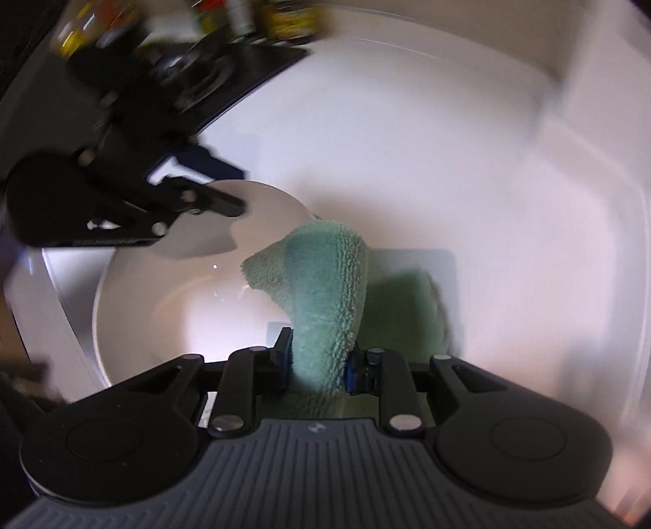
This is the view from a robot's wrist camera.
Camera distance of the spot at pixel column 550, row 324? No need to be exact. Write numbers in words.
nineteen centimetres
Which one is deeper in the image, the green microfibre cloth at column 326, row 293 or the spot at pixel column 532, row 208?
the spot at pixel column 532, row 208
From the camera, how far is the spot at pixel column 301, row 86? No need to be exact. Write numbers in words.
thirty-five centimetres
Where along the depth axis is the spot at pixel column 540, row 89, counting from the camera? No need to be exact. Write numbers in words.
twenty-nine centimetres
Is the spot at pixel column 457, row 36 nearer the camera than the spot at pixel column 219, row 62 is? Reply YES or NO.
YES
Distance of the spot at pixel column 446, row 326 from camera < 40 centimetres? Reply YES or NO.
YES
